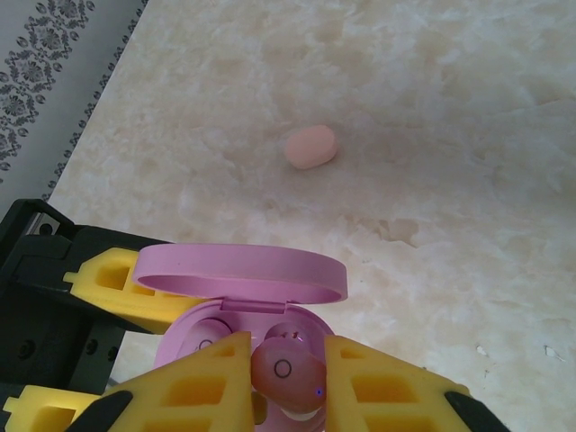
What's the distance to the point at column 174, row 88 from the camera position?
Estimated at 52.5 cm.
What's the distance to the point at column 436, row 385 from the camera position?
Estimated at 6.5 cm.
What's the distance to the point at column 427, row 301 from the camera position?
Estimated at 33.2 cm.
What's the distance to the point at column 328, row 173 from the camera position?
Estimated at 40.2 cm.
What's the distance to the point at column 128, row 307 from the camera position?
Estimated at 12.3 cm.
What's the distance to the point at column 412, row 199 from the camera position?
Estimated at 36.3 cm.
